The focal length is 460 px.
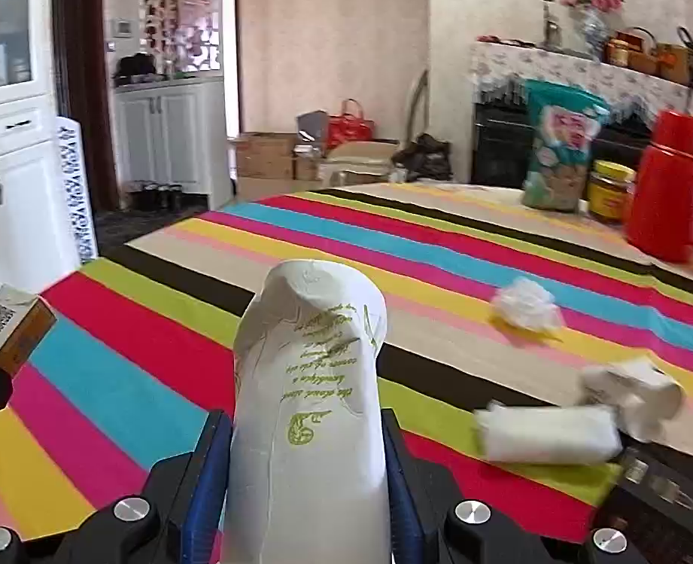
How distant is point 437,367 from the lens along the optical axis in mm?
359

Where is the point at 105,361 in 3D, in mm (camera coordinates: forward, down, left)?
(343, 64, 198)

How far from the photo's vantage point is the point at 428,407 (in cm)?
31.6

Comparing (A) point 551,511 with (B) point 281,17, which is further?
(B) point 281,17

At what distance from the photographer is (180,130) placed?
119.04 inches

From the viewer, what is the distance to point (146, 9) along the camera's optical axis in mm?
2943

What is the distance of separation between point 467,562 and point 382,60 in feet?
13.621

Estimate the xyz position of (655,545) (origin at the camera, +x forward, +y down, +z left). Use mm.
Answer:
(178, 135, -170)

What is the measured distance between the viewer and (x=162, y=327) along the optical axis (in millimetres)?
394

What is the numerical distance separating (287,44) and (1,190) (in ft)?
10.280

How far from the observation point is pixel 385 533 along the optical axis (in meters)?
0.081

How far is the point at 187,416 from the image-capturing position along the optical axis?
29.4cm

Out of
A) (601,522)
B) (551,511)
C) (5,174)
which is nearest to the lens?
(601,522)

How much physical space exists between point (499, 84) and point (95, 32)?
106.51 inches

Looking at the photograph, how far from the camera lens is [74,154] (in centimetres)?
190.3

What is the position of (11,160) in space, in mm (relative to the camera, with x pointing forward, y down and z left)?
(1456, -516, 1316)

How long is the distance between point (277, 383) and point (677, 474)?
244 millimetres

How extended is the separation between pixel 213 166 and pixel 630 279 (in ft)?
10.134

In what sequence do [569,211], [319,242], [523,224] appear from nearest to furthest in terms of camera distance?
[319,242], [523,224], [569,211]

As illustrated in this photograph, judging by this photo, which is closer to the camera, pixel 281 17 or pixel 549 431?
pixel 549 431

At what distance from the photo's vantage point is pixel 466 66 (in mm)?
2423

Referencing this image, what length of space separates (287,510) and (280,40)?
4.432 m

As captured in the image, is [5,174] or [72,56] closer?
[5,174]
